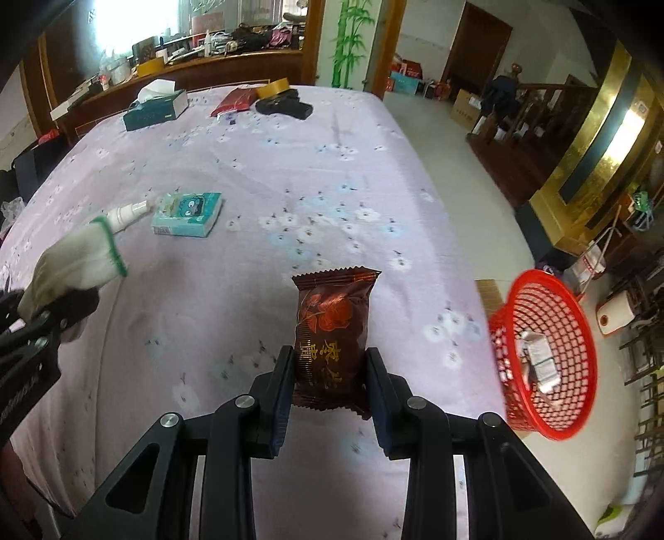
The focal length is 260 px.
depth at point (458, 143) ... 2138 mm
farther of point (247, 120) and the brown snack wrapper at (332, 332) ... point (247, 120)
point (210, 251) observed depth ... 235 mm
